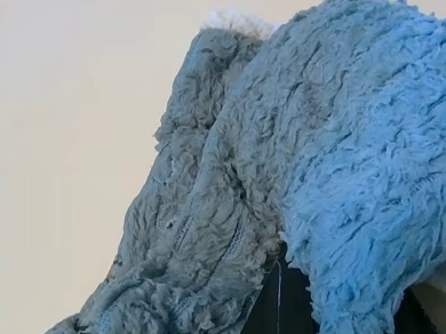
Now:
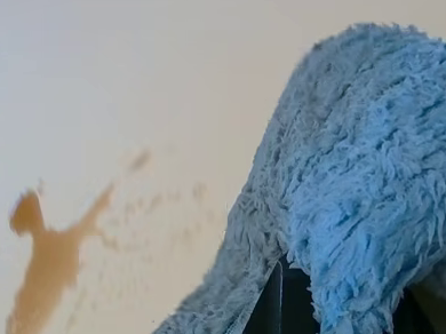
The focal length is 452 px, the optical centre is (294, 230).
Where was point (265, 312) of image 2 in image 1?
on the gripper
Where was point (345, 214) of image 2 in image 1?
moved
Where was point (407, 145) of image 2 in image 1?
moved
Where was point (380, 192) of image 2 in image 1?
moved
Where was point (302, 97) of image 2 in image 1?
moved
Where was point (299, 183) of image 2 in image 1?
moved
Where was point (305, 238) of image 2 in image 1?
moved
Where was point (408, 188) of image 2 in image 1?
moved
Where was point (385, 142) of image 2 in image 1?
moved
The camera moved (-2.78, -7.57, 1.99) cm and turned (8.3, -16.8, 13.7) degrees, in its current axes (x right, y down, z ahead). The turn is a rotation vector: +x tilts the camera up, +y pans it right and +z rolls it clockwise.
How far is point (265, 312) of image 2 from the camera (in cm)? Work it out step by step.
Same point in image 1: it moves with the camera, so can't triangulate
Depth ≈ 9.3 cm
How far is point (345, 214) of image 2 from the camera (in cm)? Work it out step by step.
Same point in image 1: it moved, so can't triangulate
Depth ≈ 8.7 cm
